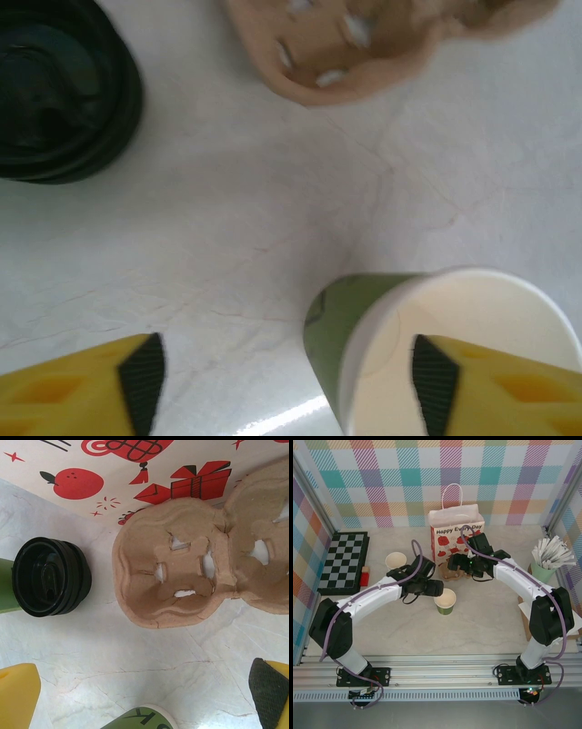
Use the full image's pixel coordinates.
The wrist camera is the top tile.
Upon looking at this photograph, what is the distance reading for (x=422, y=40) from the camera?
7.19 inches

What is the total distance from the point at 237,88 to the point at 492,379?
19.3cm

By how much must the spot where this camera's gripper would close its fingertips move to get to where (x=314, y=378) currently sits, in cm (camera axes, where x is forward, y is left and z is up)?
(11.9, -1.7, -6.0)

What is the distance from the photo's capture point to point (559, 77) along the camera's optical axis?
261mm

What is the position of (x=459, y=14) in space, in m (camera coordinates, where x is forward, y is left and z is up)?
(0.245, -0.120, 0.142)

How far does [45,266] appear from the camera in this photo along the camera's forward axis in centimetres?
18.6

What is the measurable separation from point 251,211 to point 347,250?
6.4 centimetres

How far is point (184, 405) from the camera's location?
0.645 feet

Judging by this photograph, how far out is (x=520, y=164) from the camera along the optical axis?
25.0 cm

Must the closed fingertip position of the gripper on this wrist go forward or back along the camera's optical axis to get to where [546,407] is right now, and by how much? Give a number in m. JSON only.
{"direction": "back", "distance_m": 0.033}

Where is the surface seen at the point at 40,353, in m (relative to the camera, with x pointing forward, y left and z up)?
(0.184, 0.128, -0.070)

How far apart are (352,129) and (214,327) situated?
14.5 cm

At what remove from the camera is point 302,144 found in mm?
219

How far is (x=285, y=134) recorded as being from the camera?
0.217 m

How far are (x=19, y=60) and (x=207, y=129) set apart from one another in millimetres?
91

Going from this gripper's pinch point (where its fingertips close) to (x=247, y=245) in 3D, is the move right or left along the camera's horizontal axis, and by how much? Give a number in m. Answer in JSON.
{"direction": "left", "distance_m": 0.023}

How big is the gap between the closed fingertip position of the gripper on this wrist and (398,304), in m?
0.040

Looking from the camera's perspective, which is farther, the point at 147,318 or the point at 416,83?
the point at 416,83

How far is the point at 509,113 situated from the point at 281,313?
0.692ft

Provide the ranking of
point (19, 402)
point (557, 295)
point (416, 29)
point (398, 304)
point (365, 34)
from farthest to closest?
point (557, 295) > point (365, 34) > point (416, 29) > point (398, 304) > point (19, 402)

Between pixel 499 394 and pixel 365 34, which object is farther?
pixel 365 34

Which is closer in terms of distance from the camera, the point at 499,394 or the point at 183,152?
the point at 499,394

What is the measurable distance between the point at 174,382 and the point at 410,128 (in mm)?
211

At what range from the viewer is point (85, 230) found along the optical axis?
0.191m

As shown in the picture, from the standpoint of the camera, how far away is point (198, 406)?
0.650 feet

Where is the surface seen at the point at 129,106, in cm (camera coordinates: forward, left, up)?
(17.2, 7.6, 5.5)

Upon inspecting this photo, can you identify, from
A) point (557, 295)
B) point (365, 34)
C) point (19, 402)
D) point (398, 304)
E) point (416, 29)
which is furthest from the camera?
point (557, 295)
